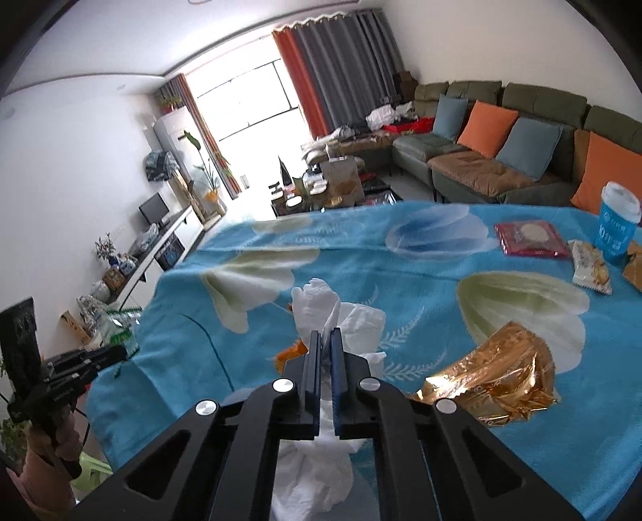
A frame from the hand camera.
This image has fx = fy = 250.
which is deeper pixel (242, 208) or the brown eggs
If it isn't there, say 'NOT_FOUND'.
NOT_FOUND

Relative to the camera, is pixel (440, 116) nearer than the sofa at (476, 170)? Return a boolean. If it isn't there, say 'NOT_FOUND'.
false

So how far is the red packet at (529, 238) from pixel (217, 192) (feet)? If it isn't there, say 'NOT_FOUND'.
11

